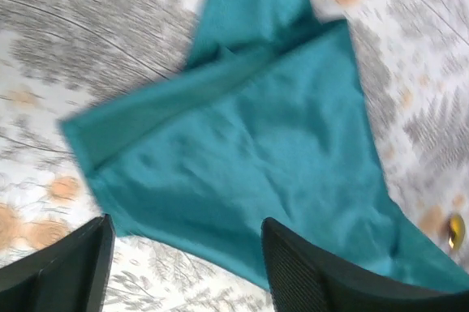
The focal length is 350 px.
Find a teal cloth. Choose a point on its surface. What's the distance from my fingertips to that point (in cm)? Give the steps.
Where the fingertips would meet: pixel (184, 220), depth ≈ 14.9 cm
Teal cloth: pixel (232, 146), depth ≈ 28.0 cm
Forward = object depth - fingertip depth = 28.0 - 14.9 = 13.1 cm
Right of the fingertips ≈ 3.6 cm
Down from the fingertips ≈ -4.3 cm
Straight-line distance = sqrt(forward^2 + right^2 + down^2) = sqrt(13.1^2 + 3.6^2 + (-4.3)^2) = 14.2 cm
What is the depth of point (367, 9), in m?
0.302
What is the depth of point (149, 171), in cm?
27.0
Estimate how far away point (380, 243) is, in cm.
34.2
